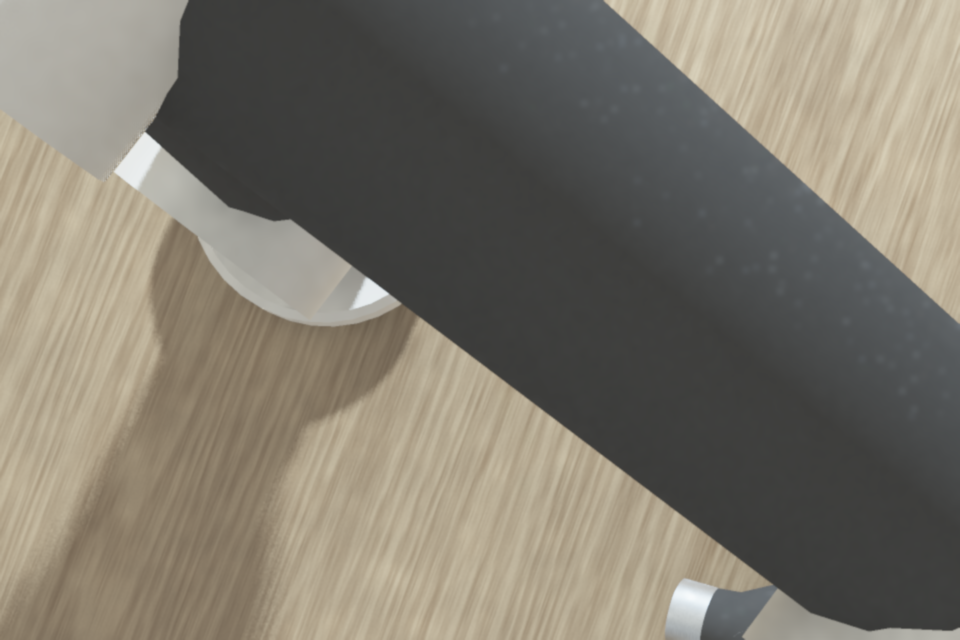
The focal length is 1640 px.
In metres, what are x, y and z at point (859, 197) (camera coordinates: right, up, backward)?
(0.181, 0.058, -0.783)

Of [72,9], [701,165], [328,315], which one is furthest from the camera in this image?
[328,315]

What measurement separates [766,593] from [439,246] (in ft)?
1.448

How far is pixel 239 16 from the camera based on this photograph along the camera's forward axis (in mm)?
275

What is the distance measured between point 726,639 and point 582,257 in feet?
1.427

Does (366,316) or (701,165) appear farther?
(366,316)

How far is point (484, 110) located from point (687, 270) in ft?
0.168

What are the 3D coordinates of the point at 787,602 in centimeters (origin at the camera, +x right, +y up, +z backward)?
(7.3, -6.7, -38.7)

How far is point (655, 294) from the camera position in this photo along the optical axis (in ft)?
1.008

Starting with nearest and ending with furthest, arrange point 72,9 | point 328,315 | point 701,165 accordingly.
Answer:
point 72,9, point 701,165, point 328,315

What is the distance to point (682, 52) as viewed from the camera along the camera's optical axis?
0.788m

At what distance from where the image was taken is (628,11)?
0.790 m

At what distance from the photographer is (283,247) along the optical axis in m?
0.593

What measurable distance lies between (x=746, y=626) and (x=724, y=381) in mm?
401

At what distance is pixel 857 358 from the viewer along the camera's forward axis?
12.82 inches

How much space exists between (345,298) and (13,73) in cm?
49.1

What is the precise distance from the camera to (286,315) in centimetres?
74.8

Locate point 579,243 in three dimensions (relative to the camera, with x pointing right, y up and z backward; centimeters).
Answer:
(1.8, 1.4, -30.1)

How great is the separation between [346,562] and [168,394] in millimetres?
116

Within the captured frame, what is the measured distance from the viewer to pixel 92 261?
0.782m

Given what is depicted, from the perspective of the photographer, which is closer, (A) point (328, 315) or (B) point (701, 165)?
(B) point (701, 165)

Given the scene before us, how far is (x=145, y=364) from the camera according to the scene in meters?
0.778
